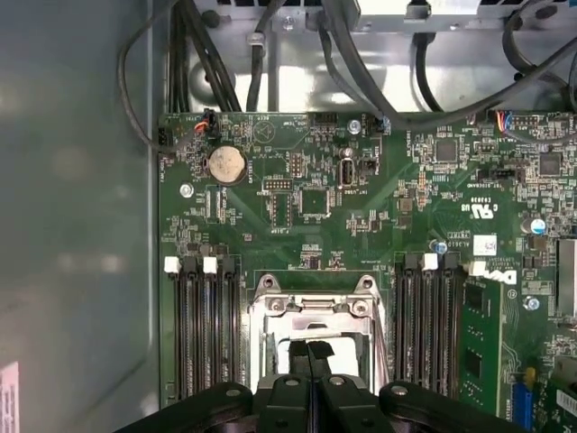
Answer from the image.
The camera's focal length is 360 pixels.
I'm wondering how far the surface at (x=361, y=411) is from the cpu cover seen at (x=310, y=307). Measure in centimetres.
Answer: Approx. 10.4 cm.
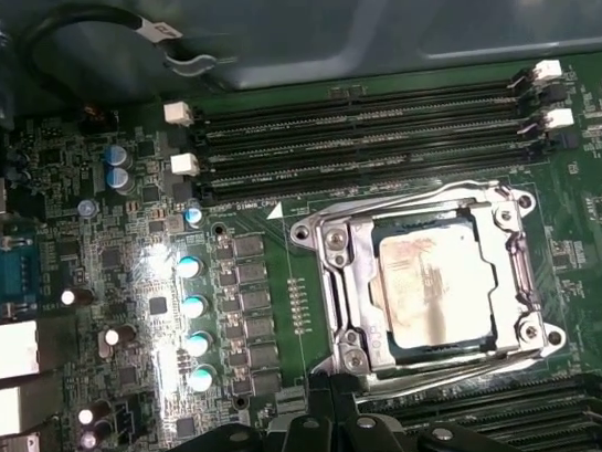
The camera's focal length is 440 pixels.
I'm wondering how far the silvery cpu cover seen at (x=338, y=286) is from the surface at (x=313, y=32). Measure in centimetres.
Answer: Approx. 9.5 cm.
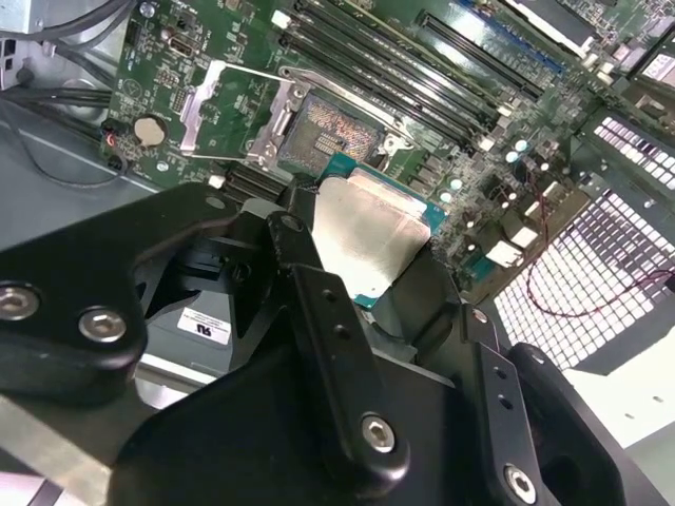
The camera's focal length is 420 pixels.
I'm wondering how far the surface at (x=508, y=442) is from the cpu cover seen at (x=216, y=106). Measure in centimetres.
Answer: Approx. 26.7 cm.
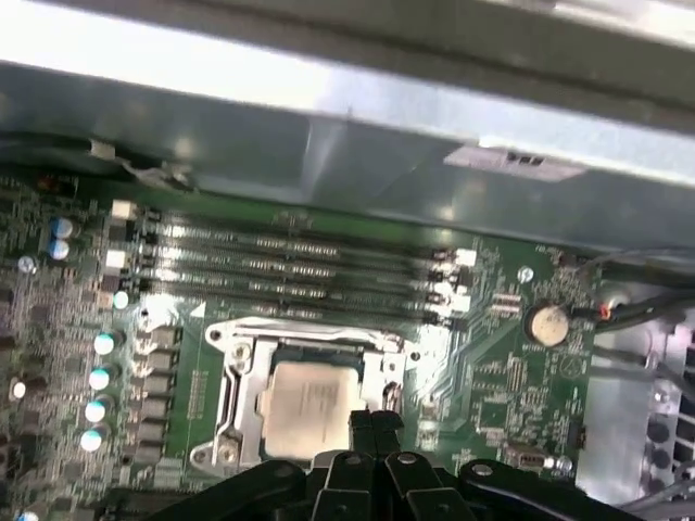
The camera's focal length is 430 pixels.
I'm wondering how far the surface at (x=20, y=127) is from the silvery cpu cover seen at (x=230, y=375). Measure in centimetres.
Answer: Approx. 12.0 cm.
